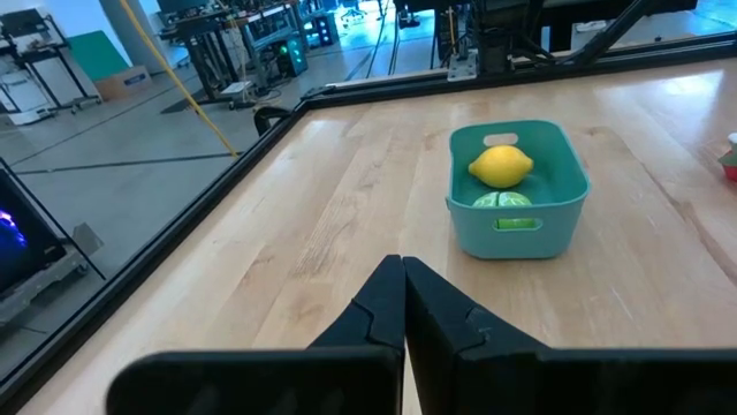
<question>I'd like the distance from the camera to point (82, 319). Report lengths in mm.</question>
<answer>About 320 mm.</answer>
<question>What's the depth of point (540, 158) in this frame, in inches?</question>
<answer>About 14.4 in.</answer>
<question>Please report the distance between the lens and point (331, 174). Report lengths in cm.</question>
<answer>About 49.3 cm.</answer>
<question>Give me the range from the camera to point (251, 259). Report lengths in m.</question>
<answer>About 0.370 m.</answer>
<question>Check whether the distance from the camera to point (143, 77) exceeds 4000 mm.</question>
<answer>Yes.</answer>
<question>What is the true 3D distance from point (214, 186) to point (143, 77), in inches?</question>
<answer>About 228.0 in.</answer>
